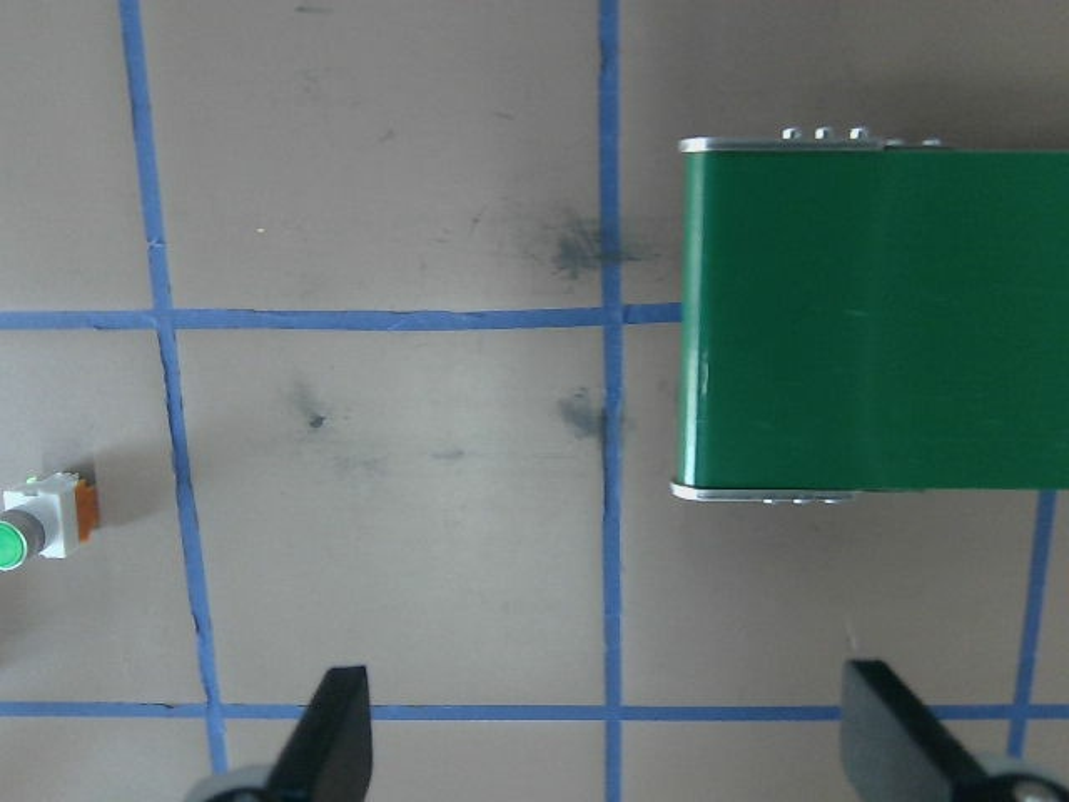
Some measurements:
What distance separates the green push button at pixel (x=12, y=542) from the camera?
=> 38.0 centimetres
